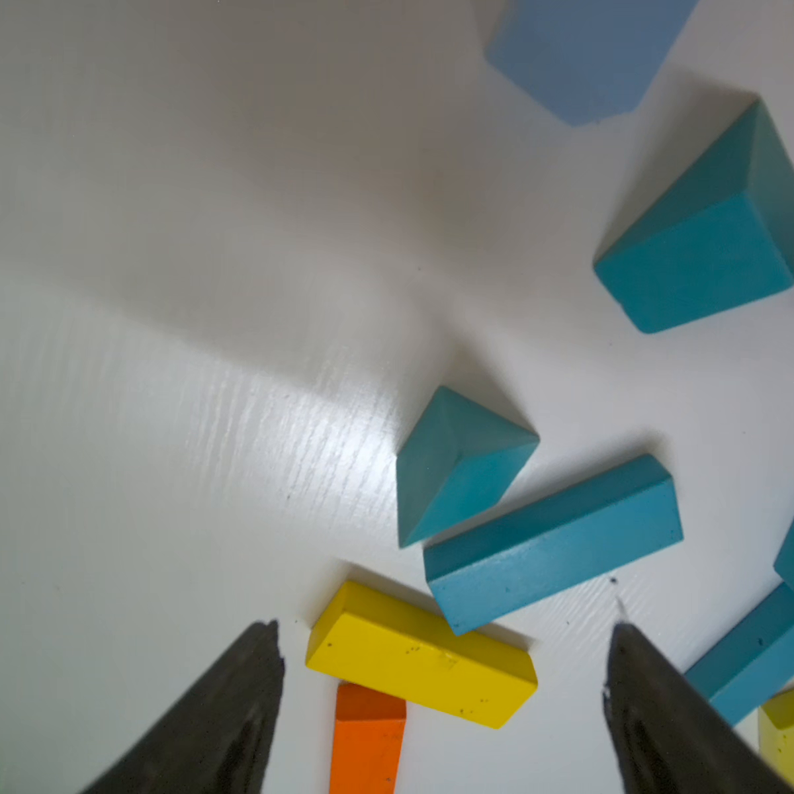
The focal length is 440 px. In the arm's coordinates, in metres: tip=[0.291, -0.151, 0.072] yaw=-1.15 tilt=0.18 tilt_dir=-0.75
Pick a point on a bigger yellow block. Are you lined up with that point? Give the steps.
Bigger yellow block: at (380, 643)
Where the gripper would land: (422, 532)
Offset right in the image ≈ -0.015 m
Offset up in the image ≈ -0.057 m
Image right, in the arm's axes = (cos(yaw), sin(yaw)) = (cos(-1.15), sin(-1.15)) = (0.408, -0.913)
Image up, in the arm's axes = (-sin(yaw), cos(yaw)) = (0.913, 0.408)
Move = offset right * image right + offset up * image up = -0.015 * (0.408, -0.913) + (-0.057) * (0.913, 0.408) = (-0.058, -0.010) m
New position = tip + move = (0.291, -0.151) + (-0.058, -0.010) = (0.233, -0.161) m
Distance to move = sqrt((-0.058)^2 + (-0.010)^2) = 0.059 m
Lined up (within 0.02 m)? 0.059 >= 0.02, so no
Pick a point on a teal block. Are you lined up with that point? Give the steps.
Teal block: at (706, 255)
Where the gripper would land: (422, 532)
Offset right in the image ≈ 0.074 m
Offset up in the image ≈ 0.071 m
Image right, in the arm's axes = (cos(yaw), sin(yaw)) = (cos(-1.15), sin(-1.15)) = (0.408, -0.913)
Image up, in the arm's axes = (-sin(yaw), cos(yaw)) = (0.913, 0.408)
Move = offset right * image right + offset up * image up = 0.074 * (0.408, -0.913) + 0.071 * (0.913, 0.408) = (0.095, -0.039) m
New position = tip + move = (0.291, -0.151) + (0.095, -0.039) = (0.386, -0.190) m
Distance to move = sqrt(0.095^2 + (-0.039)^2) = 0.103 m
Lined up (within 0.02 m)? 0.103 >= 0.02, so no
